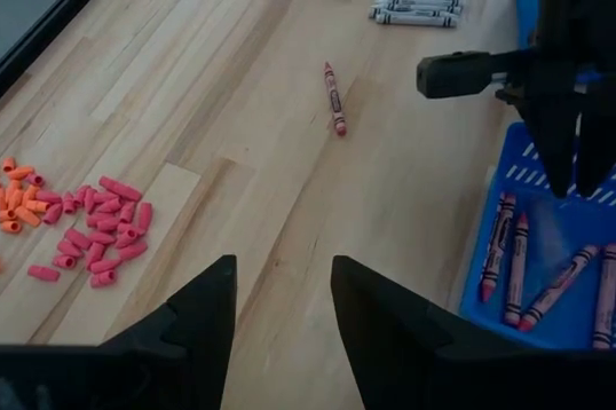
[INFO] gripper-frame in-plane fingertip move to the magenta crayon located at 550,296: Right 19.8 cm, down 9.0 cm
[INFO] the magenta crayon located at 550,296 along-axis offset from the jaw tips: 12.6 cm
